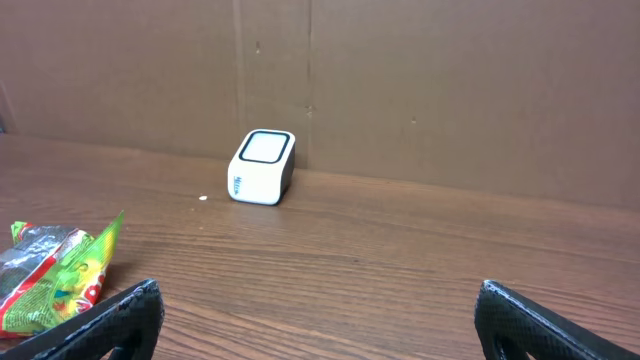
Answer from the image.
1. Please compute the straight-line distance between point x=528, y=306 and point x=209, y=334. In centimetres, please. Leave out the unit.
29.3
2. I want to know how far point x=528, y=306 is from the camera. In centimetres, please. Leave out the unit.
7.4
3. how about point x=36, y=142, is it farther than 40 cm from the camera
yes
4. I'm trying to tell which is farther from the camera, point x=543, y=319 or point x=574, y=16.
point x=574, y=16
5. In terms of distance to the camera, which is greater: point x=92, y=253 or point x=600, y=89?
point x=600, y=89
